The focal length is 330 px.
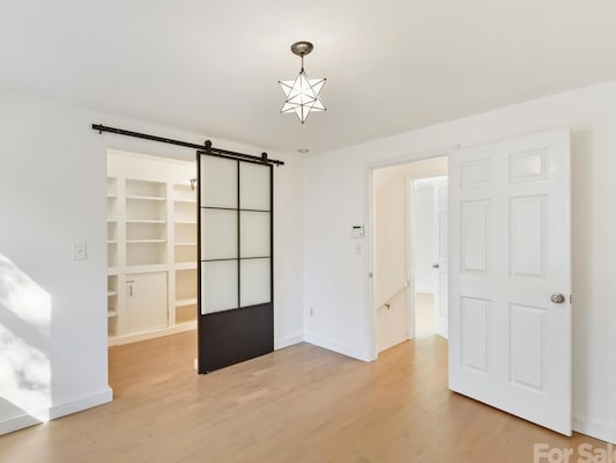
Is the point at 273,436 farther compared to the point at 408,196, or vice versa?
the point at 408,196

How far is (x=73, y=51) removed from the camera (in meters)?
1.79

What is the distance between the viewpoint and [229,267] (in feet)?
12.1

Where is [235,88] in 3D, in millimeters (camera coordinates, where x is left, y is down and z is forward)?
(523, -1008, 2327)

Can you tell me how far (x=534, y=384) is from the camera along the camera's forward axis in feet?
8.44

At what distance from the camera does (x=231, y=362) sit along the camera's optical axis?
3569mm

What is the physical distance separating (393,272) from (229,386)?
2426 millimetres

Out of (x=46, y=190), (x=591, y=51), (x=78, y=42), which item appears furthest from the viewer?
(x=46, y=190)

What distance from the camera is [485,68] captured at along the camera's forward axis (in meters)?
2.18

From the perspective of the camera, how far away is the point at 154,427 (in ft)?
7.71

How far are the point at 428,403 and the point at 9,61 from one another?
385 centimetres

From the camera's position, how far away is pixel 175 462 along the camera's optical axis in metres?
2.00

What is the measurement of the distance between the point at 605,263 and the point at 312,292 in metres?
2.84

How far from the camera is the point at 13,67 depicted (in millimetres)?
1949

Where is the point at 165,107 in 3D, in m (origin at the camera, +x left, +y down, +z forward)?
(1.17, -1.01, 2.64)

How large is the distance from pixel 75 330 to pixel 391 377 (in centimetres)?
289

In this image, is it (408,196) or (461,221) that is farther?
(408,196)

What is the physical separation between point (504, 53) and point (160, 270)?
442 centimetres

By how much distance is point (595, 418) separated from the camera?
8.07 feet

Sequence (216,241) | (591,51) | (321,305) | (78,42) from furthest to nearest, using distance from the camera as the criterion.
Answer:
1. (321,305)
2. (216,241)
3. (591,51)
4. (78,42)

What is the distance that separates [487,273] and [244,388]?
92.3 inches

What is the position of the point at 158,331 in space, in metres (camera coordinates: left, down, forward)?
(2.10, 1.40, 4.49)

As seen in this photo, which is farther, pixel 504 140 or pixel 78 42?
pixel 504 140
